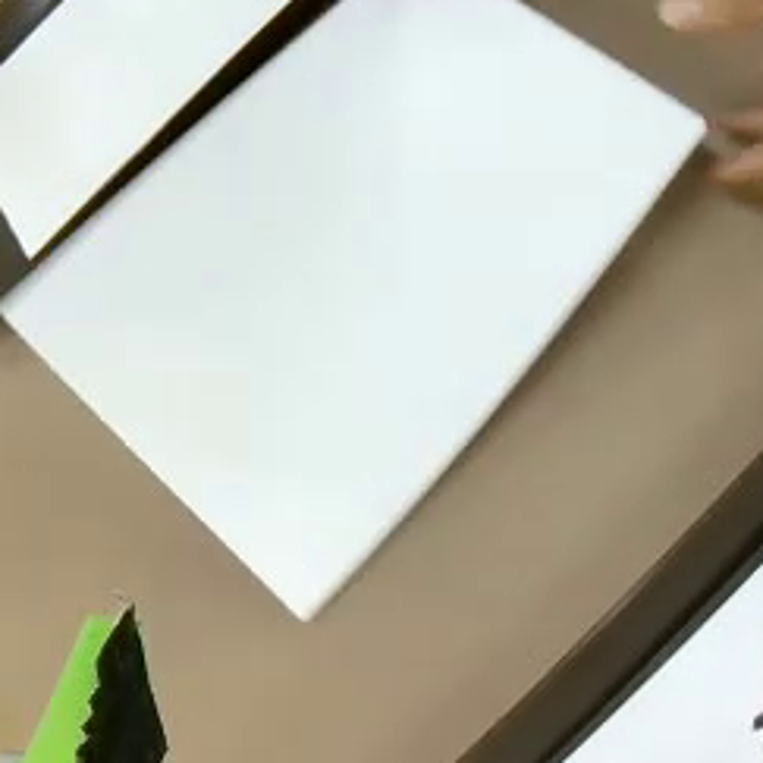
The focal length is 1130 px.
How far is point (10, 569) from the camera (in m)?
0.616
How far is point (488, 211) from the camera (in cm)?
55.1
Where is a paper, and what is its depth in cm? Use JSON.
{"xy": [303, 309], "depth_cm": 56.6}
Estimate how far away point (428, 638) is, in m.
0.492
